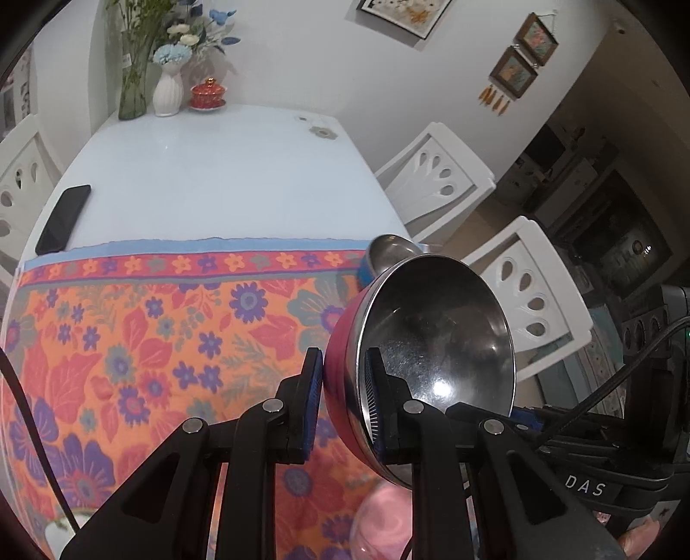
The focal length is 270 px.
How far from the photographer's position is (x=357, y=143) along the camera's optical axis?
3.087 feet

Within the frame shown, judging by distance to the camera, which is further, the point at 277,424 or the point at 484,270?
the point at 484,270

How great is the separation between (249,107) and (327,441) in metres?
0.88

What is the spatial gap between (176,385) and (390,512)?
0.28 meters

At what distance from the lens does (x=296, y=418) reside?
75 millimetres

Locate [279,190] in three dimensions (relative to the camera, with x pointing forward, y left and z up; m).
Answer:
(0.474, 0.119, 0.186)

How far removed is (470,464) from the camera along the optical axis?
6.2 centimetres

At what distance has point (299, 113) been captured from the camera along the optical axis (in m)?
0.73

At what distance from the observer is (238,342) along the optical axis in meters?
0.29

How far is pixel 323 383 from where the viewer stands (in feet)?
0.37

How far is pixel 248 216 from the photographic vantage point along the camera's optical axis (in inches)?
15.99

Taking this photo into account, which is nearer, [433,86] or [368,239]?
[368,239]

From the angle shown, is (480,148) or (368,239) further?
(480,148)

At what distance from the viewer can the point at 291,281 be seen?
359 millimetres

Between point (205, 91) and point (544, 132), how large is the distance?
4295 mm

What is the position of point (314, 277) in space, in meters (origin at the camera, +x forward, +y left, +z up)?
(0.377, 0.040, 0.014)

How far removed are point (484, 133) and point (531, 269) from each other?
2.859 feet
